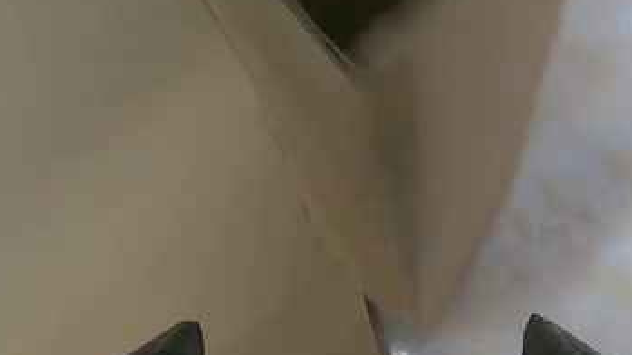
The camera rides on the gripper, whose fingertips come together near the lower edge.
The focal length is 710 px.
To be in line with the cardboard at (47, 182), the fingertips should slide 12.3 cm to the left.
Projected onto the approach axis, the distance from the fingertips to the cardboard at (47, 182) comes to 10.9 cm.
